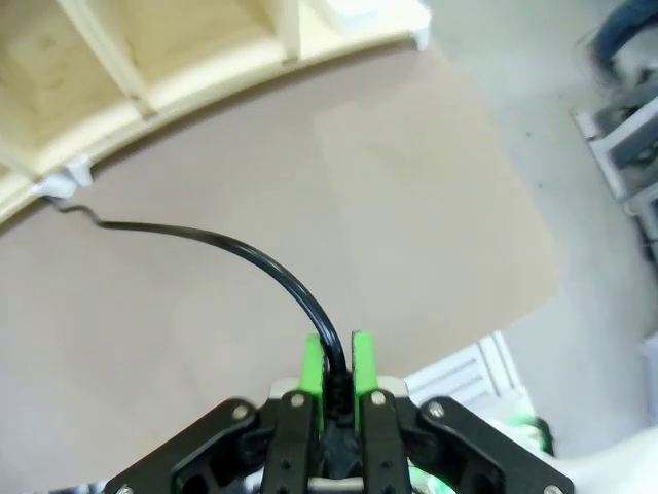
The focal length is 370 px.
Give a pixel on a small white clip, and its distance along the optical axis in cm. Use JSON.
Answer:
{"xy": [62, 184], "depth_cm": 42.7}

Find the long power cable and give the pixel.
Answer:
(238, 247)

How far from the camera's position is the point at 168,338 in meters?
0.413

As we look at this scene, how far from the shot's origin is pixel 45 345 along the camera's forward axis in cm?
40.1

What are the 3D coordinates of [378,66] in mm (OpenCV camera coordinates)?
(73, -280, 498)

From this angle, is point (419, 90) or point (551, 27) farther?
point (551, 27)

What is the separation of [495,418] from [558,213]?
1.271m

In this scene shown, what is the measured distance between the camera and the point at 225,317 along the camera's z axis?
421 mm

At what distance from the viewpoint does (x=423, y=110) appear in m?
0.485

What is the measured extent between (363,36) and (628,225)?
1.775 m

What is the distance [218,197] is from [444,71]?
38.3 centimetres

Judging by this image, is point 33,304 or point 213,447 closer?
point 213,447

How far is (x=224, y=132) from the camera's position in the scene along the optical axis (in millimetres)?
468

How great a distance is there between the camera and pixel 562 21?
5.675ft

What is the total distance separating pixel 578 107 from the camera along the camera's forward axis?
5.161 ft

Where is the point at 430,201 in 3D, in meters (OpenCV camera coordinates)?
(0.128, -0.069, 0.458)

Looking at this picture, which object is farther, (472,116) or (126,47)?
(472,116)

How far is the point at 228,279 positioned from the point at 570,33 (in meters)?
2.547

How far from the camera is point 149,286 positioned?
0.424m
